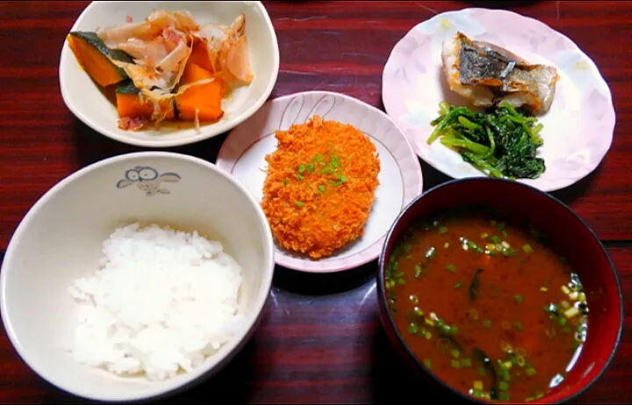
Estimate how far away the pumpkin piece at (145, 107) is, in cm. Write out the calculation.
Endpoints: (116, 105), (174, 107)
Actual size ≈ 3.9 cm
Size in the image = √((174 − 116)² + (107 − 105)²) = 58 px
Focal length ≈ 550 px
Depth = focal length × actual size / size in the image = 550 × 3.9 / 58 = 37.0 cm
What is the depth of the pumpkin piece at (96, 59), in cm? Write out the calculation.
Endpoints: (67, 37), (127, 78)
Actual size ≈ 5.1 cm
Size in the image = √((127 − 67)² + (78 − 37)²) = 73 px
Depth = focal length × actual size / size in the image = 550 × 5.1 / 73 = 38.4 cm
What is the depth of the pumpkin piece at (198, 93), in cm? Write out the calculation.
Endpoints: (200, 66), (200, 122)
Actual size ≈ 3.9 cm
Size in the image = 122 − 66 = 56 px
Depth = focal length × actual size / size in the image = 550 × 3.9 / 56 = 38.3 cm
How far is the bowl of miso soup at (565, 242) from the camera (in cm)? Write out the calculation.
Endpoints: (377, 290), (621, 290)
Actual size ≈ 12.8 cm
Size in the image = 621 − 377 = 244 px
Depth = focal length × actual size / size in the image = 550 × 12.8 / 244 = 28.9 cm
